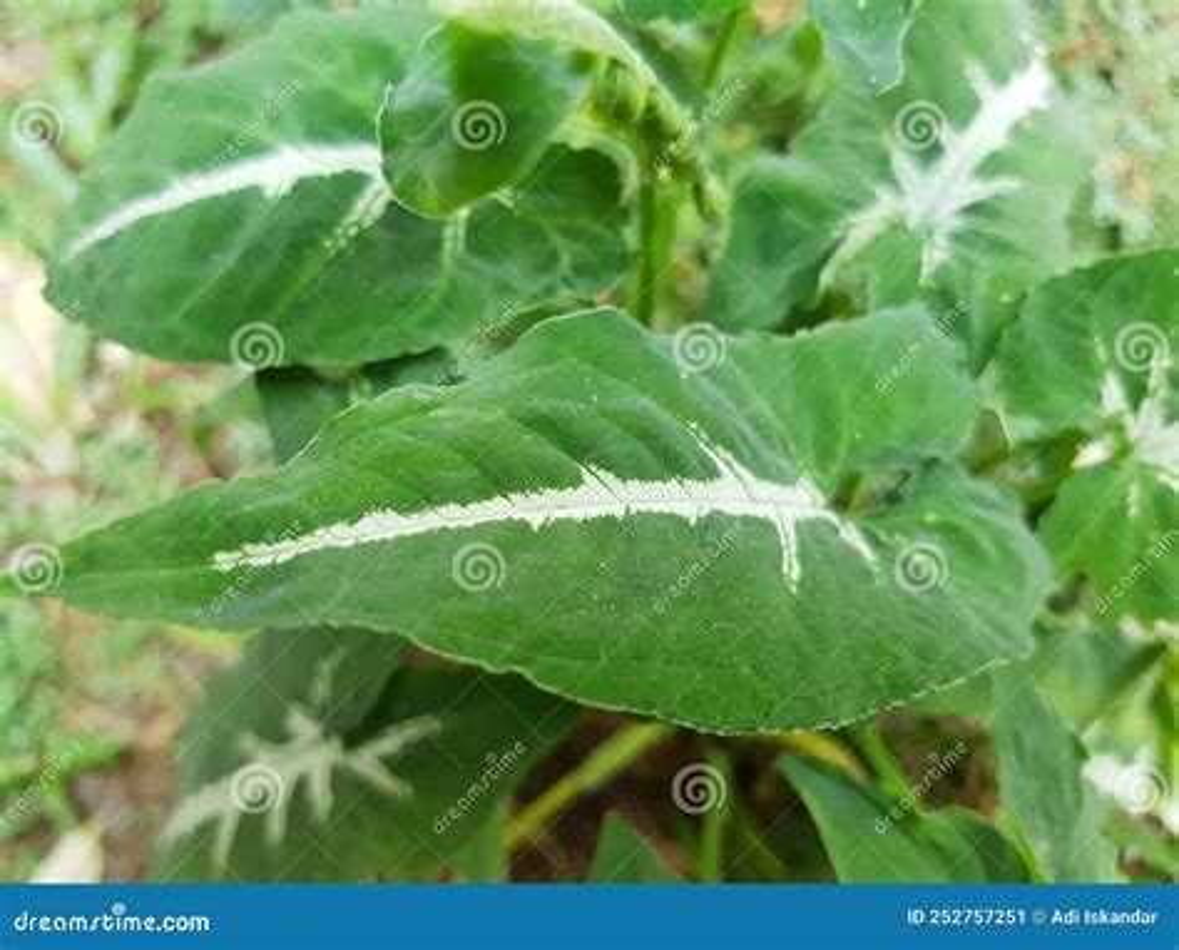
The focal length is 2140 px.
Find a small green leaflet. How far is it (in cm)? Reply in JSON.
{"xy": [623, 528], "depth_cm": 24.5}
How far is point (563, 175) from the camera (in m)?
0.314
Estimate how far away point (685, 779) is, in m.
0.349
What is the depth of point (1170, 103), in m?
0.358
